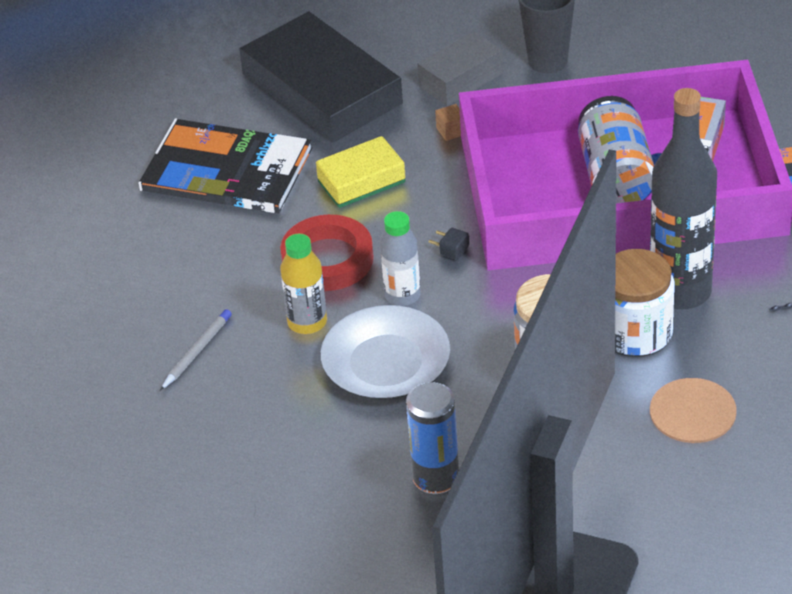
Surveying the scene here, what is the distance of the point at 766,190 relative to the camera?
288.8cm

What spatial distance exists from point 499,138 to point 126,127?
0.503 meters

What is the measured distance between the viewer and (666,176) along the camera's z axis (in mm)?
2728

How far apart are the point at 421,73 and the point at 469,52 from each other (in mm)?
72

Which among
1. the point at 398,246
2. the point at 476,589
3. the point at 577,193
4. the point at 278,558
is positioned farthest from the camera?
the point at 577,193

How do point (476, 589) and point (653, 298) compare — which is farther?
point (653, 298)

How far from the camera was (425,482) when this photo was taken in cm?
265.1

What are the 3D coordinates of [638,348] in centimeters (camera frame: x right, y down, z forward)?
(28.7, 6.1, 278.7)

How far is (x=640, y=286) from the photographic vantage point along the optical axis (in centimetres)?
274.1

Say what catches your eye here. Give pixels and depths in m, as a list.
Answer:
- jar (621,135): 2.963 m
- box (321,76): 3.148 m

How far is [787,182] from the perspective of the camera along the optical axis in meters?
2.897

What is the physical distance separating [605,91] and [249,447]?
709 millimetres

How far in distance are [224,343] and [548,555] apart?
1.985ft

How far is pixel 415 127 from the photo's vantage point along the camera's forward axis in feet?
10.273

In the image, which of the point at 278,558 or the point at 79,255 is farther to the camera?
the point at 79,255

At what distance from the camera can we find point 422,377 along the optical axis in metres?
2.780

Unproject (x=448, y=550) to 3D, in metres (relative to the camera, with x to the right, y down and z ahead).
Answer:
(0.047, 0.226, 2.105)

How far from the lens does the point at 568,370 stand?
2.411m
